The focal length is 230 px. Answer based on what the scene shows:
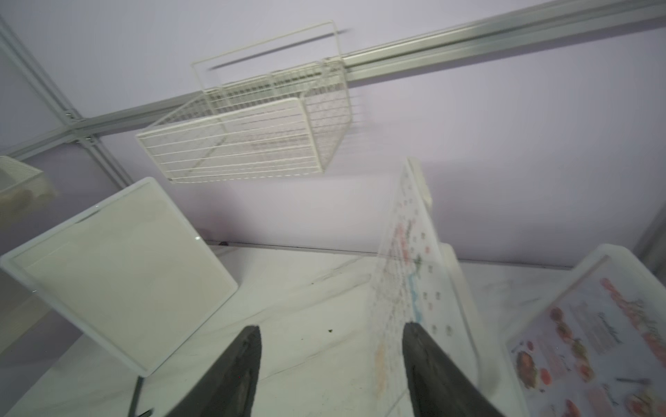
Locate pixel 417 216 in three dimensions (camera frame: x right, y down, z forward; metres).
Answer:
(0.087, 0.012, 0.231)

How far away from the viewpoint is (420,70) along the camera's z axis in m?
0.330

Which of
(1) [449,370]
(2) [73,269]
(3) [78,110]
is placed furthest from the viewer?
(3) [78,110]

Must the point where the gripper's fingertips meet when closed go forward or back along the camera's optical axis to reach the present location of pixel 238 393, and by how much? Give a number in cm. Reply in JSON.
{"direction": "back", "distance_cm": 1.8}

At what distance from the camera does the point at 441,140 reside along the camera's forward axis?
0.383 metres

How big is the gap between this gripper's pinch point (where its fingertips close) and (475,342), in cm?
9.0

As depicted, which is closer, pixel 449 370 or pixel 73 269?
pixel 449 370

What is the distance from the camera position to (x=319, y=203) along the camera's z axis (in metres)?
0.545

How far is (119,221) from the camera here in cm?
43.4

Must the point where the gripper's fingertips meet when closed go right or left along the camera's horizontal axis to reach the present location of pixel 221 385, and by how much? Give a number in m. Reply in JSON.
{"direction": "left", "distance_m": 0.031}

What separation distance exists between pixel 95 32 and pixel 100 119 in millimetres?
187

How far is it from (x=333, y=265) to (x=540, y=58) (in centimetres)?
48.7

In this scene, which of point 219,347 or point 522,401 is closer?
point 522,401

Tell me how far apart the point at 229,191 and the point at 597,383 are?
68.2 cm

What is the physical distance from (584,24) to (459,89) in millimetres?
124

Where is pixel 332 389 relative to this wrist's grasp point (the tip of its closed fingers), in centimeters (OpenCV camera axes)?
(0.5, 23.2, 28.7)

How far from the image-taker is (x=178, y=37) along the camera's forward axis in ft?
1.321

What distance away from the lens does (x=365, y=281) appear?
1.692ft

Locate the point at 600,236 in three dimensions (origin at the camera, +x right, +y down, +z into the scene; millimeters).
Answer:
(464, 53, 398)

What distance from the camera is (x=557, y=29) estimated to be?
25.8cm

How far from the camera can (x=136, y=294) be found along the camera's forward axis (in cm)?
45.4

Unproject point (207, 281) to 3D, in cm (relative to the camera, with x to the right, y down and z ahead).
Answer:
(-27.9, 16.7, 53.8)

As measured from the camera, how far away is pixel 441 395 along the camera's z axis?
6.5 cm

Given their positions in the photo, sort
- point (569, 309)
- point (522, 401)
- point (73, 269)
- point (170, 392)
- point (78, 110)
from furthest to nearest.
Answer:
point (78, 110)
point (170, 392)
point (73, 269)
point (522, 401)
point (569, 309)

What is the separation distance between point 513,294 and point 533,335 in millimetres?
128

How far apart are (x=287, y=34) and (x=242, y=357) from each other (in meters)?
0.391

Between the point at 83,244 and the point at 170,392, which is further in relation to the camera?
the point at 170,392
